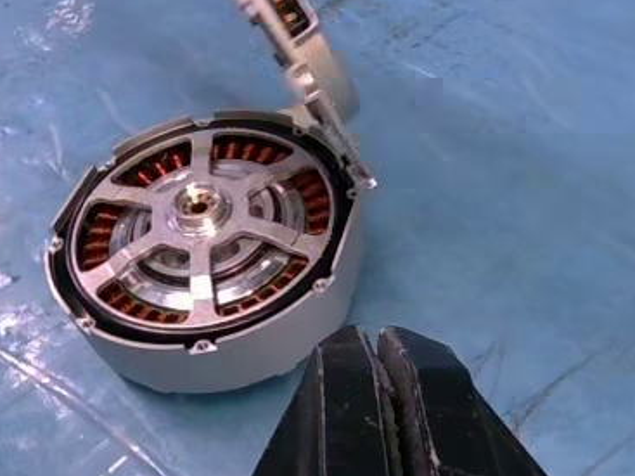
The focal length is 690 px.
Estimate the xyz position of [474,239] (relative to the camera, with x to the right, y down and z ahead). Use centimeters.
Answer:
(5.1, 0.1, 22.5)

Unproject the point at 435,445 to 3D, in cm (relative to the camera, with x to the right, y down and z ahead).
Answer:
(1.2, 2.1, 6.9)

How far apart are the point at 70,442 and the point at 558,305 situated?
0.482ft

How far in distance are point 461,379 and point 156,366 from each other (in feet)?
0.384

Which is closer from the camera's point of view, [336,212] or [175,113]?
[336,212]

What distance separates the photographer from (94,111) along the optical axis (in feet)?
0.983

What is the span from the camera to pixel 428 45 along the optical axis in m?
0.299

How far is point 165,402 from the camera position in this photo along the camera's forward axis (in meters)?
0.197

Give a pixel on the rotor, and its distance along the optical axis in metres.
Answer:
(205, 236), 0.195 metres

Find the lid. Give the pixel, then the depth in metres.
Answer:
(272, 2), 0.164 metres

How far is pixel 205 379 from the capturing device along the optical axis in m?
0.182

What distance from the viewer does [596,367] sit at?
0.188m

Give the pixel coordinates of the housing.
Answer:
(203,350)

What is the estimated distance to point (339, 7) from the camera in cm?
33.5

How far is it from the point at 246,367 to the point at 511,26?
0.656 ft

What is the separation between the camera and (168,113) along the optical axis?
291 mm

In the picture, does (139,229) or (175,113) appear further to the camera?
(175,113)

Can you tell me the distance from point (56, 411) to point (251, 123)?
0.356 feet

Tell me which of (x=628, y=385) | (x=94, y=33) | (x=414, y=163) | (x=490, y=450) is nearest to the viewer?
(x=490, y=450)

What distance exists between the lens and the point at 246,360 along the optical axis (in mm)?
179
